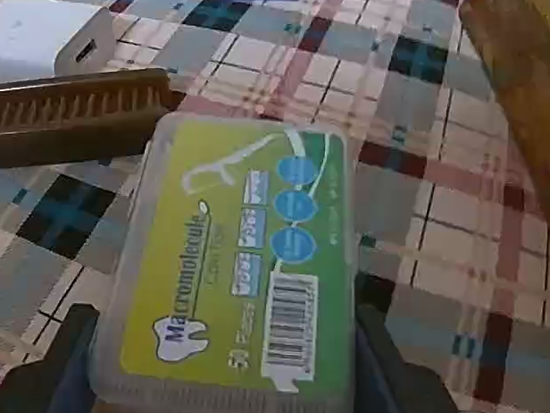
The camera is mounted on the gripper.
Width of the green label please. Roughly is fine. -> 4 cm
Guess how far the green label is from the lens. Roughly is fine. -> 11 cm
